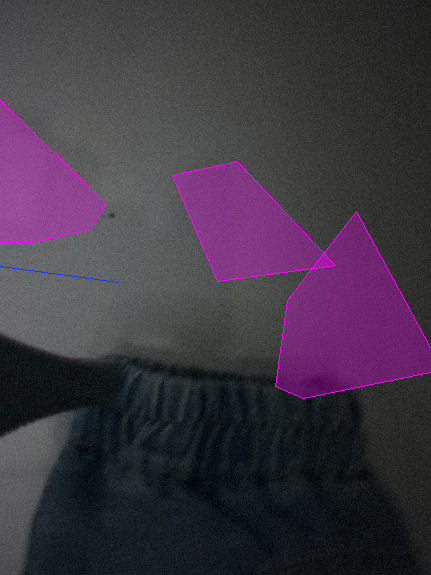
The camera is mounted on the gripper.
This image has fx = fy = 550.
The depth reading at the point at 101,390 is 4 inches.
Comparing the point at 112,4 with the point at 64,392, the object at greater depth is the point at 112,4.
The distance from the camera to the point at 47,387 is 4 inches.
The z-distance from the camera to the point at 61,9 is 11 inches.
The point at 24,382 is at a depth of 3 inches.
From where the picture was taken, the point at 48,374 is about 4 inches away.
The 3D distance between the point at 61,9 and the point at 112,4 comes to 1 inch.
